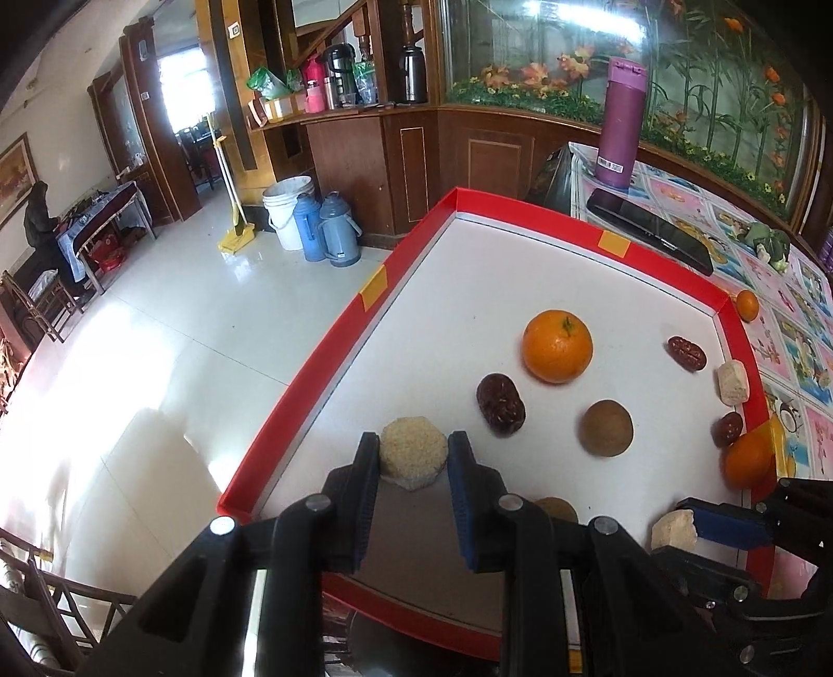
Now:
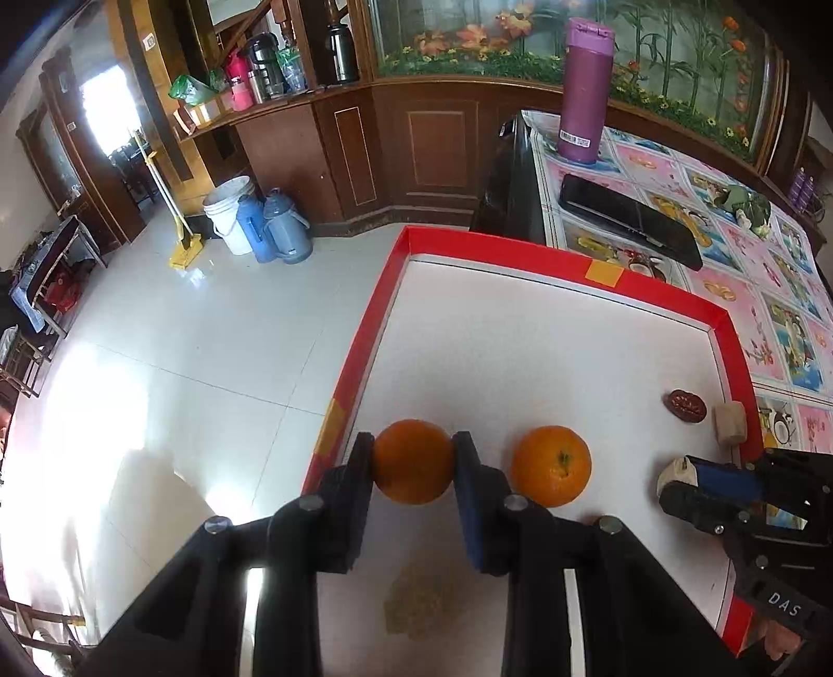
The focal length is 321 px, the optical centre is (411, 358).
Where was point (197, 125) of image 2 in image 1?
[268, 119]
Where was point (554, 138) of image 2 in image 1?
[593, 166]
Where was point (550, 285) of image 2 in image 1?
[569, 251]
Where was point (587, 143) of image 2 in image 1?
[620, 169]
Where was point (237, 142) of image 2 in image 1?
[304, 142]
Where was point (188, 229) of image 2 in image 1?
[243, 217]
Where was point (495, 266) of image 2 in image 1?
[525, 230]
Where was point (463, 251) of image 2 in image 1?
[500, 213]
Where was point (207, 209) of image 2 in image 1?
[266, 200]
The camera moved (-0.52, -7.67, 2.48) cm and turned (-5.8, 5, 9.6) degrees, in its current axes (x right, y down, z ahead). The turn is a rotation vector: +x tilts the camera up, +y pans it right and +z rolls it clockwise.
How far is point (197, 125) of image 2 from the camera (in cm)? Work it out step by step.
In image 1: (268, 119)
Lens distortion: too large to triangulate
Estimated depth ~ 98.6 cm
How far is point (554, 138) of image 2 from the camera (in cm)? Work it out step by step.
In image 1: (593, 166)
Lens distortion: too large to triangulate
Estimated depth ~ 36.9 cm
